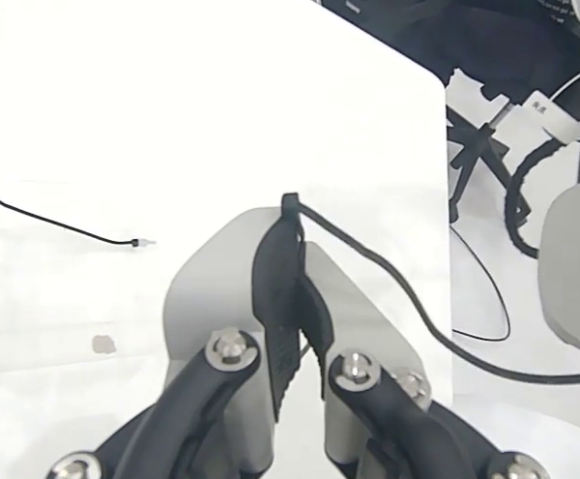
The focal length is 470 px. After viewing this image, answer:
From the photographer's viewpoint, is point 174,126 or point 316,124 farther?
point 316,124

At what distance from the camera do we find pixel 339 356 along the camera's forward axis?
0.092m

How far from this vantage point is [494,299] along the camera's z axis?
4.755 ft

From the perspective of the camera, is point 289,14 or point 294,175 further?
point 289,14

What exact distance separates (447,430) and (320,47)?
1.878 feet

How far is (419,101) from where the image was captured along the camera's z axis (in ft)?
1.991

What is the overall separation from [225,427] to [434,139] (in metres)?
0.539

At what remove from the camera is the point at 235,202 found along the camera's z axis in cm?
36.7

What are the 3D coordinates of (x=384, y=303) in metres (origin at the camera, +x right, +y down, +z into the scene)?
(0.076, 0.051, 0.372)

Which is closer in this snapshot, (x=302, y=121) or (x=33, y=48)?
(x=33, y=48)

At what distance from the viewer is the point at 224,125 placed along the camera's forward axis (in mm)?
418

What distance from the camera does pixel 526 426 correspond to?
28.03 inches

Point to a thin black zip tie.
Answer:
(55, 223)

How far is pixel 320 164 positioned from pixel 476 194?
1.457m

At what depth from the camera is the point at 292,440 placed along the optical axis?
27.4cm

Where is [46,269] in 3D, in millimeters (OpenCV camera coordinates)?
(-144, 18, 271)

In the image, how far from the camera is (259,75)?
486 millimetres

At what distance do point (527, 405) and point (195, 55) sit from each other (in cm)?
128.4
